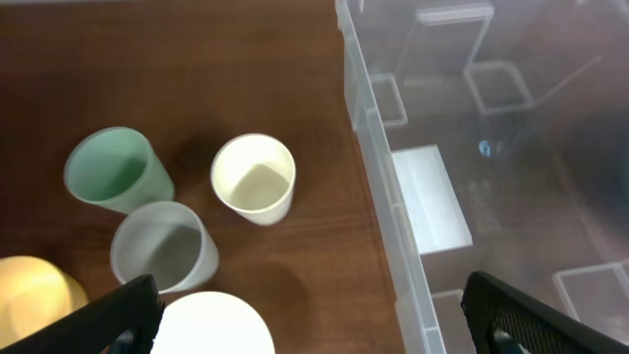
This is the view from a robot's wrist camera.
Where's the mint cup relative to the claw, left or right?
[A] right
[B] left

B

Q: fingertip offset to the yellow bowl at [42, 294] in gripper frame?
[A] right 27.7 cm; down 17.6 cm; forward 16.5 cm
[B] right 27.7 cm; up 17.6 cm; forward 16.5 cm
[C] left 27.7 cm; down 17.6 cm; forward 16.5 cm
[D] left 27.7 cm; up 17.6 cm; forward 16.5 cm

C

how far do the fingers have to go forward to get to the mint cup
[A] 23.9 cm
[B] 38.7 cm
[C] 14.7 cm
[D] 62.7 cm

A

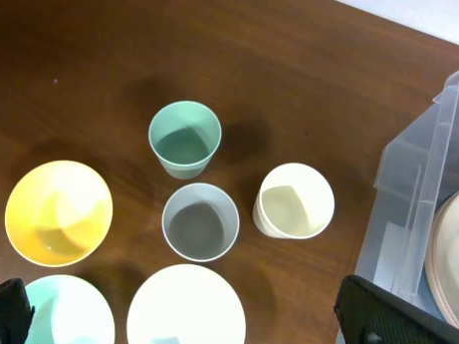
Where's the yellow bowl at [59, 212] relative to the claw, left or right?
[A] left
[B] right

A

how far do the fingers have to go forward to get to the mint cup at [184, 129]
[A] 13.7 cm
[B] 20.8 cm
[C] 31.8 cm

C

